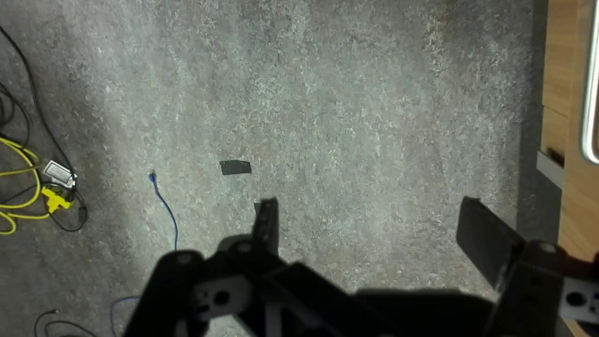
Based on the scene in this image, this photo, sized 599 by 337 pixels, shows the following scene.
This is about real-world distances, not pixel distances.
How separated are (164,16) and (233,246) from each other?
0.994 meters

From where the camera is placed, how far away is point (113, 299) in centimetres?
143.5

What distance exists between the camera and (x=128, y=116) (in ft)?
3.536

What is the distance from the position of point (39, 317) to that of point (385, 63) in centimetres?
181.7

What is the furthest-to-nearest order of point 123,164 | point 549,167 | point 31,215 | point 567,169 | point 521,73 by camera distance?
point 31,215 > point 123,164 > point 521,73 > point 549,167 > point 567,169

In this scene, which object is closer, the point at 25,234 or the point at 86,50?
the point at 86,50

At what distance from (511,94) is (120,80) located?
42.94 inches

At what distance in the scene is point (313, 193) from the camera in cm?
108.3

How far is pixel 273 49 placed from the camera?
925 mm

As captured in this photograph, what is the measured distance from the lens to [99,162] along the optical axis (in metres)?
1.163

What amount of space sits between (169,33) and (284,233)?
0.702 metres

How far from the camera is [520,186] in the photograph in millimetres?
957

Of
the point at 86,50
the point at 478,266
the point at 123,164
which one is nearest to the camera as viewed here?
the point at 478,266

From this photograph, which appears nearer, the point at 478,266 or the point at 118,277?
the point at 478,266

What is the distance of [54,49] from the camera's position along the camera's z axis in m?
1.022

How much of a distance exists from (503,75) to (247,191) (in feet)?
2.594

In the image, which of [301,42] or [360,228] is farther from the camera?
[360,228]

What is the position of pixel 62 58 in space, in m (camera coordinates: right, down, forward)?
(-0.714, -0.332, 1.030)

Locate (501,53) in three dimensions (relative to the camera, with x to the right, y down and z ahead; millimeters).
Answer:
(490, -283, 838)

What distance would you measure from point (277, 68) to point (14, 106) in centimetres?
89.5

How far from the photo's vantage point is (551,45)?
69.8 centimetres

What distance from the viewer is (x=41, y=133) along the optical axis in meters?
1.151

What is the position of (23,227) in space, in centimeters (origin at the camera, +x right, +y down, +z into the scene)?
(-108.3, 22.9, 134.1)
